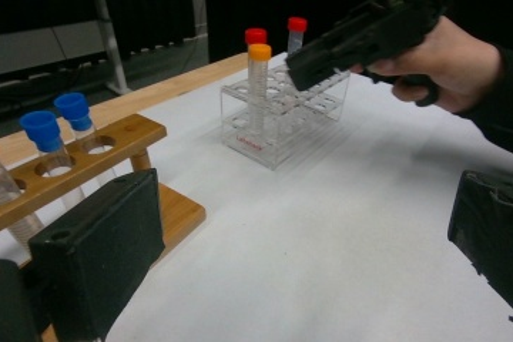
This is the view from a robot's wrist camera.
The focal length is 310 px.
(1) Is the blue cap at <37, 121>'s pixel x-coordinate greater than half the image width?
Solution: No
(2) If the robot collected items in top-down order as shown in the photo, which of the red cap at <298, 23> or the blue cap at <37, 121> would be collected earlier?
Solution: The red cap
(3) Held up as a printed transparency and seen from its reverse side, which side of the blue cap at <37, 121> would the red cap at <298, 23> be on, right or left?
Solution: Left
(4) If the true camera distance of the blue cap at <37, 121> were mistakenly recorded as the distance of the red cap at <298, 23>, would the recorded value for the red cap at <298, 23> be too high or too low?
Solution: Too low
